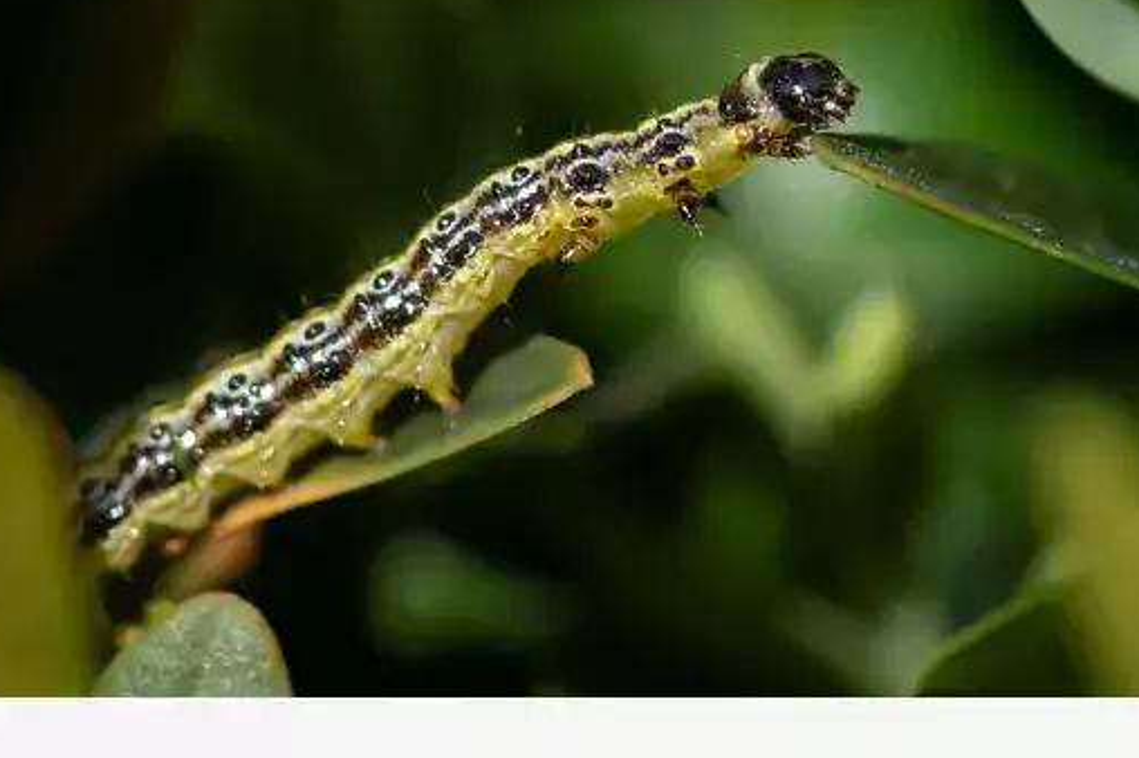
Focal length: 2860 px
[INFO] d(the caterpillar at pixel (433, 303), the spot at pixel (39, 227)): 0.02 m
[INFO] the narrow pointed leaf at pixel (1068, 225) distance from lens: 0.09 m
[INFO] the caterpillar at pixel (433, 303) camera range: 0.10 m
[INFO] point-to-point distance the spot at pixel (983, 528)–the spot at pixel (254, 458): 0.03 m
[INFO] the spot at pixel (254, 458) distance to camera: 0.10 m
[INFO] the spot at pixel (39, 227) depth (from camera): 0.09 m
